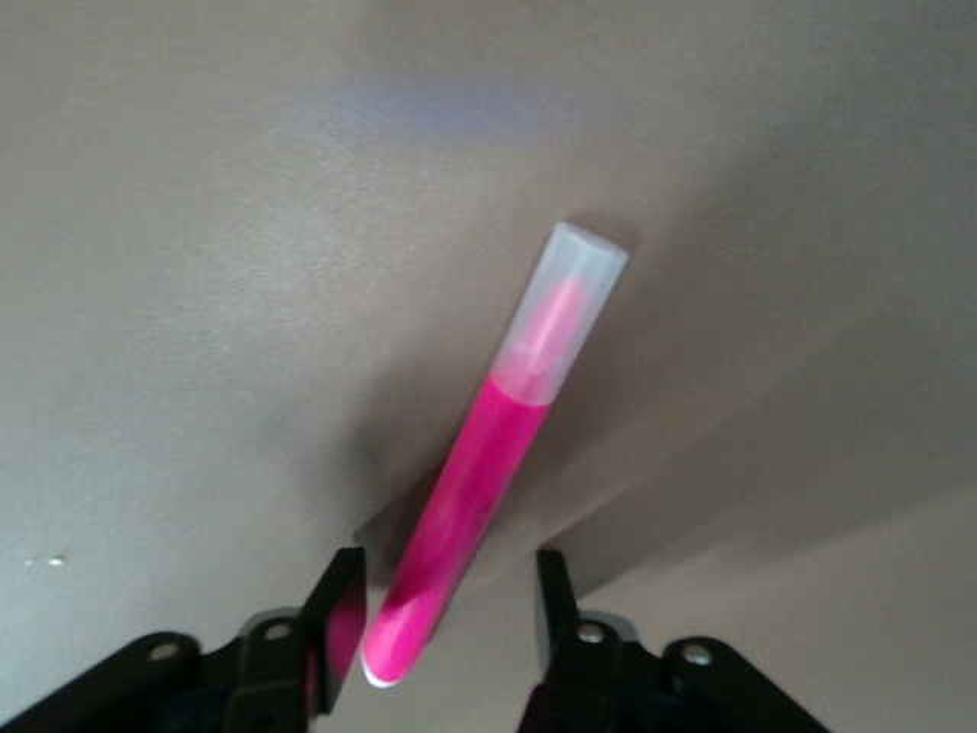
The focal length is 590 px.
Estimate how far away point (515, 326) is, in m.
0.13
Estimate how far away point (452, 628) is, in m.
0.17
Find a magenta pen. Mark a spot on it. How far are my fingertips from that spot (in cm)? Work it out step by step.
Where the fingertips would meet: at (453, 584), depth ≈ 16.4 cm
Magenta pen: at (475, 498), depth ≈ 14.0 cm
Forward = object depth − fingertip depth = 14.0 − 16.4 = -2.4 cm
Right of the fingertips ≈ 0.7 cm
Down from the fingertips ≈ -2.9 cm
Total distance = √(forward² + right² + down²) = √((-2.4)² + 0.7² + (-2.9)²) = 3.8 cm
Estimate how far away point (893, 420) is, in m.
0.13
